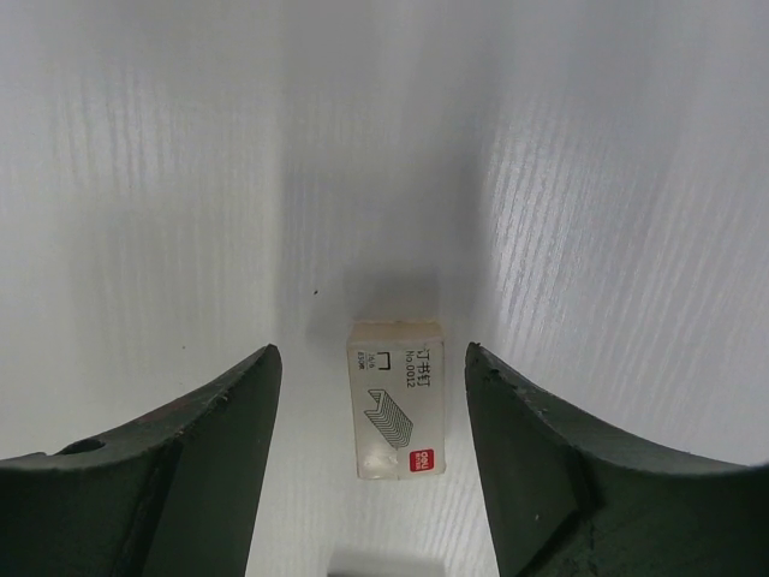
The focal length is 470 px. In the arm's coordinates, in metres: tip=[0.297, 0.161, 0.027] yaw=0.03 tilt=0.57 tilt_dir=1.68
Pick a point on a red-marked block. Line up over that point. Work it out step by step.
Red-marked block: pixel (423, 459)
Going straight down, the gripper lands at: (372, 356)
Gap right in the picture ≈ 0.017 m
Gap up in the picture ≈ -0.040 m
Picture right, in the arm's axes = (cos(yaw), sin(yaw)) = (cos(0.03), sin(0.03)) = (1.000, 0.030)
Picture up, in the arm's axes = (-sin(yaw), cos(yaw)) = (-0.030, 1.000)
Move = gap right * picture right + gap up * picture up = 0.017 * (1.000, 0.030) + (-0.040) * (-0.030, 1.000) = (0.018, -0.039) m
New position = tip + move = (0.297, 0.161) + (0.018, -0.039) = (0.315, 0.122) m
Distance to move = sqrt(0.018^2 + (-0.039)^2) = 0.043 m
Already lined up (within 0.02 m)? 0.043 >= 0.02, so no
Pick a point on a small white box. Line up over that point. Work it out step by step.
Small white box: pixel (393, 357)
Going straight down, the gripper lands at: (372, 356)
Gap right in the picture ≈ 0.006 m
Gap up in the picture ≈ 0.000 m
Picture right, in the arm's axes = (cos(yaw), sin(yaw)) = (cos(0.03), sin(0.03)) = (1.000, 0.030)
Picture up, in the arm's axes = (-sin(yaw), cos(yaw)) = (-0.030, 1.000)
Move = gap right * picture right + gap up * picture up = 0.006 * (1.000, 0.030) + 0.000 * (-0.030, 1.000) = (0.006, 0.000) m
New position = tip + move = (0.297, 0.161) + (0.006, 0.000) = (0.303, 0.161) m
Distance to move = sqrt(0.006^2 + 0.000^2) = 0.006 m
Already lined up (within 0.02 m)? 0.006 < 0.02, so yes
